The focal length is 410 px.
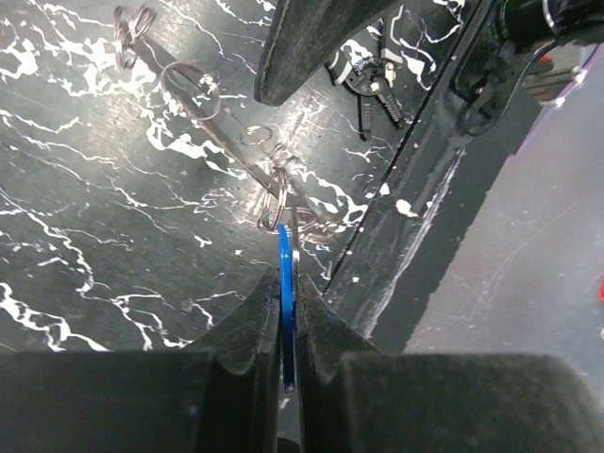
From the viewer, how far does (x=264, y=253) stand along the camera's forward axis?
0.391 m

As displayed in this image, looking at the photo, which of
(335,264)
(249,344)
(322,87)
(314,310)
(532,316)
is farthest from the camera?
(532,316)

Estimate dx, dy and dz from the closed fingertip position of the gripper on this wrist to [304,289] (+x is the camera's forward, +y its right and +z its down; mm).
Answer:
(-28, 6, 0)

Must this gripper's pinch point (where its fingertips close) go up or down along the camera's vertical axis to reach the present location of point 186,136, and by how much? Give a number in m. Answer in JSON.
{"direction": "up", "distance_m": 0.097}

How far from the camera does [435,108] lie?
423 mm

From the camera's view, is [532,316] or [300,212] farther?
[532,316]

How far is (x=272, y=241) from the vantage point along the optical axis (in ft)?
1.286

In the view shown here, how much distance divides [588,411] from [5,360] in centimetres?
4.7

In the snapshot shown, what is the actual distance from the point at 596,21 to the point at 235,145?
0.315 m

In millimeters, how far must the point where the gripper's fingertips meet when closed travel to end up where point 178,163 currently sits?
241

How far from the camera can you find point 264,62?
0.333ft

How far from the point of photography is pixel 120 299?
35.7 cm

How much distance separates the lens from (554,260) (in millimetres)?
506

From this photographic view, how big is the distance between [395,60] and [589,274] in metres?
0.384

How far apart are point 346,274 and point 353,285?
15 millimetres

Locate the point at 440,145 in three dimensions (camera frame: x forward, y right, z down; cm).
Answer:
(43.2, 14.5, -8.5)

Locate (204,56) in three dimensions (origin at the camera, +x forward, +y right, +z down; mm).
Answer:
(346, -84, -145)

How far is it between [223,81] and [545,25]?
0.982 ft

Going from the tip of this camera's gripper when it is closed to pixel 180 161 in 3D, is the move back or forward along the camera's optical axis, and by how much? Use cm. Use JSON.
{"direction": "forward", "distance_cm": 20.5}

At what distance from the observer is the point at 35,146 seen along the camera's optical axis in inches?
12.53

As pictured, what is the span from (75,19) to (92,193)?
13.7 centimetres

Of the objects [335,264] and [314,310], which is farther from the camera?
[335,264]

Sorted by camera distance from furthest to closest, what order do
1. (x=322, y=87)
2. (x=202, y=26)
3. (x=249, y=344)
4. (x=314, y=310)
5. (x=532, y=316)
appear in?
(x=532, y=316) → (x=322, y=87) → (x=202, y=26) → (x=314, y=310) → (x=249, y=344)

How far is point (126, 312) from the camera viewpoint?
36.1cm

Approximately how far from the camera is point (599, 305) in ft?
1.789

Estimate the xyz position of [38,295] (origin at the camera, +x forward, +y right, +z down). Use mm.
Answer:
(336, -223, 59)

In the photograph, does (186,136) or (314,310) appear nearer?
(314,310)
